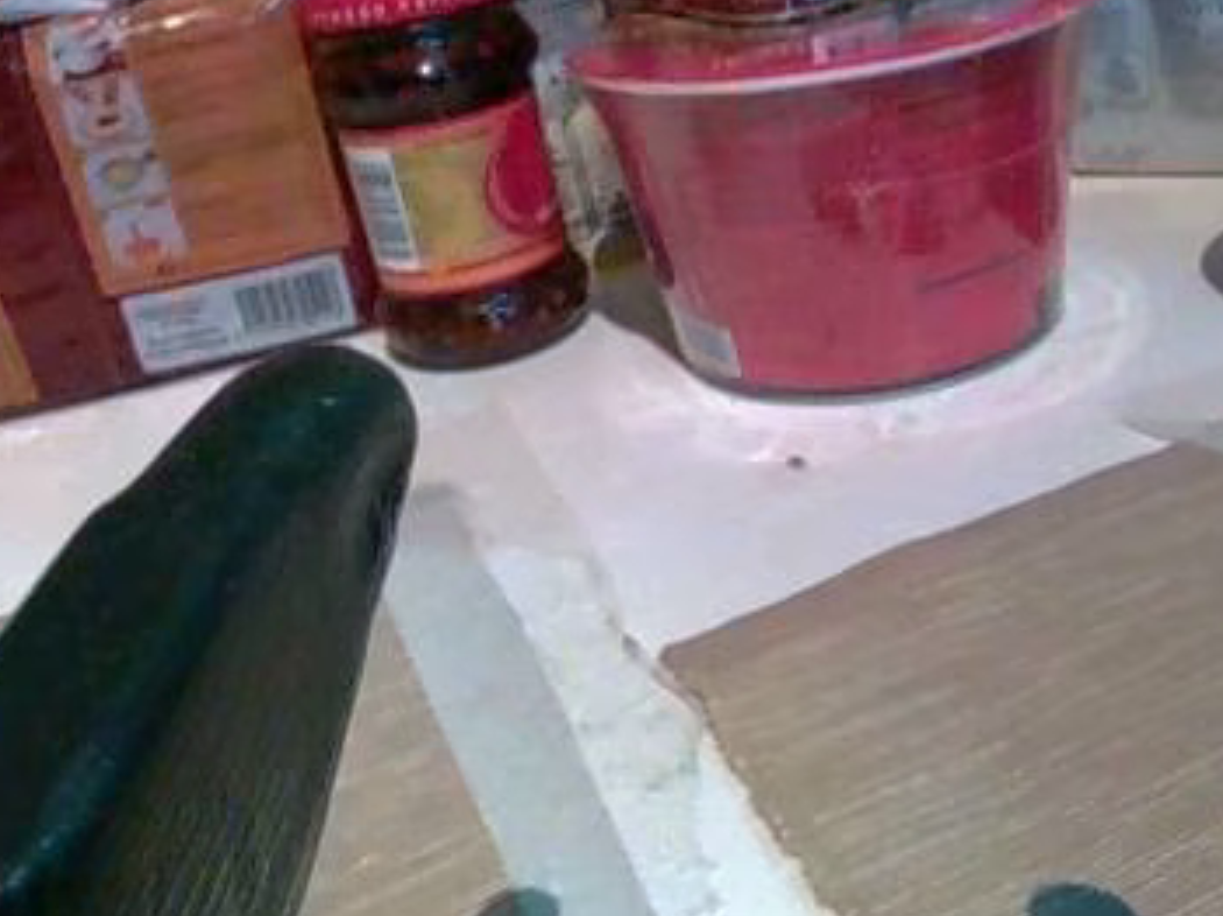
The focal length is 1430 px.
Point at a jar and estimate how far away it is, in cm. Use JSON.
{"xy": [417, 36], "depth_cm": 36.0}
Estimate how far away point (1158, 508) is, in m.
0.272
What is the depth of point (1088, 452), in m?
0.298
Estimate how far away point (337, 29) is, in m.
0.359
